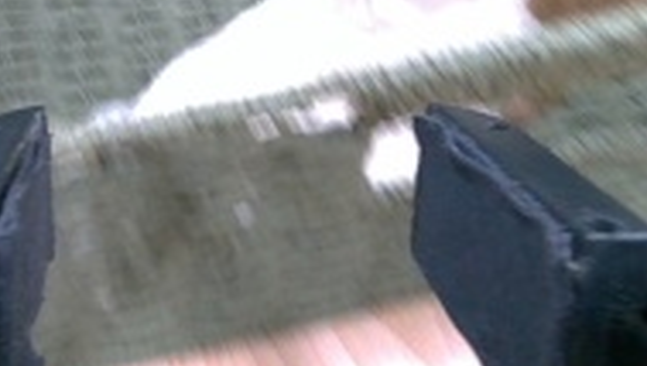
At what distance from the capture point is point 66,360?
0.212 meters

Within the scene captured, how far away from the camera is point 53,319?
19.0 centimetres

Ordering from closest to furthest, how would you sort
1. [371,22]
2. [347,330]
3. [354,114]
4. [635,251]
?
[635,251] → [354,114] → [371,22] → [347,330]

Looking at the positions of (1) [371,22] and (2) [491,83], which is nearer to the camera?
(2) [491,83]

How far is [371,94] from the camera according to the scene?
0.508ft

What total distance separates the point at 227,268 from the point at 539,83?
0.087m

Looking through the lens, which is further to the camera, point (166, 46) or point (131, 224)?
point (166, 46)

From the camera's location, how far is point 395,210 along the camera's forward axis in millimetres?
199

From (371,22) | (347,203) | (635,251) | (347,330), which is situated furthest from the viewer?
(347,330)

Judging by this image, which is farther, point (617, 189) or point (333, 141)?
point (617, 189)

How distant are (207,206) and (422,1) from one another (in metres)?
0.090

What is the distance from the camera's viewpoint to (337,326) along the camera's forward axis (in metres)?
0.248

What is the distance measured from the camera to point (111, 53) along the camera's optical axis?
28.9 centimetres

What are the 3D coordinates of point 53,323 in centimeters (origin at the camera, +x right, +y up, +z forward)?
(-7.1, -3.7, 19.1)

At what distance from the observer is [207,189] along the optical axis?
0.535 ft

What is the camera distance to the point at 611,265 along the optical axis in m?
0.077

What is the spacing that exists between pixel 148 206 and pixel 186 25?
15.8 centimetres

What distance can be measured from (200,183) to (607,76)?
0.090 metres

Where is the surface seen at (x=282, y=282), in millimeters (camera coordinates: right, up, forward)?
(-12, -27, 212)

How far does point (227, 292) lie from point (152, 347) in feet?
0.112

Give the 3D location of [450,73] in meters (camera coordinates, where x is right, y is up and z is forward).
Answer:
(0.025, 0.022, 0.157)

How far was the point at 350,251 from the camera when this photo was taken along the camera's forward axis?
0.209 meters
